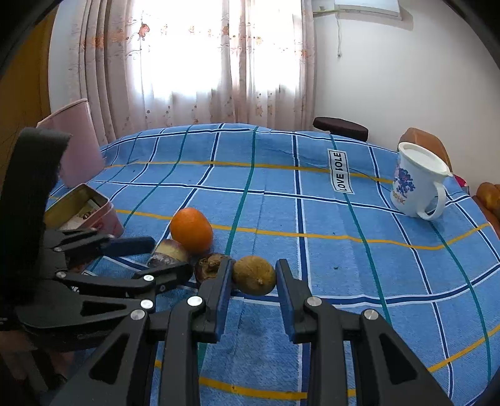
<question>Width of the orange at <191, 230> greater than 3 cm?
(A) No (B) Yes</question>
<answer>(B)</answer>
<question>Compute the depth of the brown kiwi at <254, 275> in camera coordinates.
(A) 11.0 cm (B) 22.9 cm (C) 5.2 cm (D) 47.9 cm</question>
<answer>(A)</answer>
